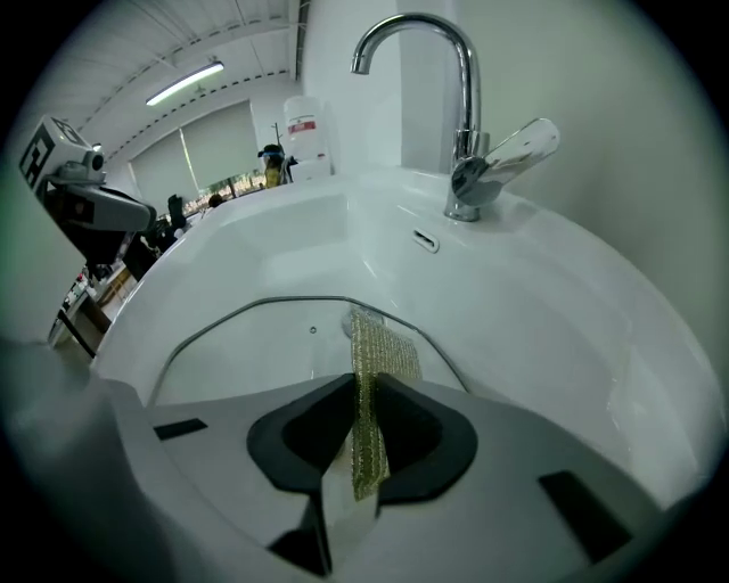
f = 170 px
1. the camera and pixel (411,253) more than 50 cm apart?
No
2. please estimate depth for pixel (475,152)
13.8 cm
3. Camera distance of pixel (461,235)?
17.7 cm
